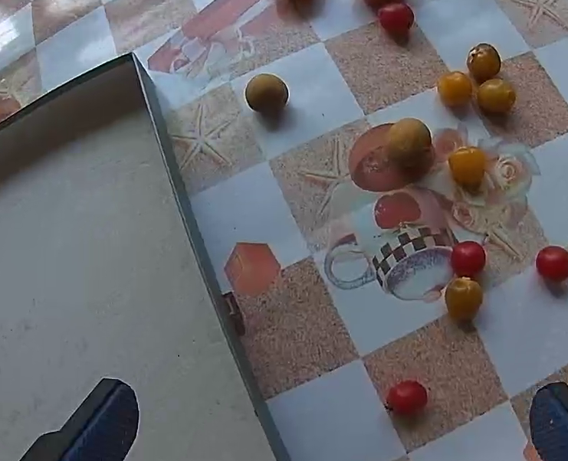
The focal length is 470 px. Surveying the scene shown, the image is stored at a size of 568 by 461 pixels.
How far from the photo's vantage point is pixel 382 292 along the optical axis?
258 mm

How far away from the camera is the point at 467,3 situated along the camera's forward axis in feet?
0.960

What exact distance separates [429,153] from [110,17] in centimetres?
26.1

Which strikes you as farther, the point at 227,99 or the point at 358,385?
the point at 227,99

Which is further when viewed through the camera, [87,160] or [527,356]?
[87,160]

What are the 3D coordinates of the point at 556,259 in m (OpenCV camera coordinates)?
(0.152, 0.015, 0.233)

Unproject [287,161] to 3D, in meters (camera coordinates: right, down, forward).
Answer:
(0.002, -0.042, 0.282)

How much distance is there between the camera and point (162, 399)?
25.7 cm

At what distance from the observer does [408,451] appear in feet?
0.773

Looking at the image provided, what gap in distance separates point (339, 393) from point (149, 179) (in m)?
0.172

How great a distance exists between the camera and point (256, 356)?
0.260 meters

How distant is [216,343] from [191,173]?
0.343 feet

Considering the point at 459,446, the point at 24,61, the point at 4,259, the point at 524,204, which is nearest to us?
the point at 459,446

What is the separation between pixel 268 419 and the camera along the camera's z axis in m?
0.242

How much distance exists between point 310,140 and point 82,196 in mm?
153

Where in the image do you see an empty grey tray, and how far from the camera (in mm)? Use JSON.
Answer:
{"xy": [82, 307], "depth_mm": 274}

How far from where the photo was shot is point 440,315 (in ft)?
0.823

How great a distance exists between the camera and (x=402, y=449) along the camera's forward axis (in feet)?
0.776
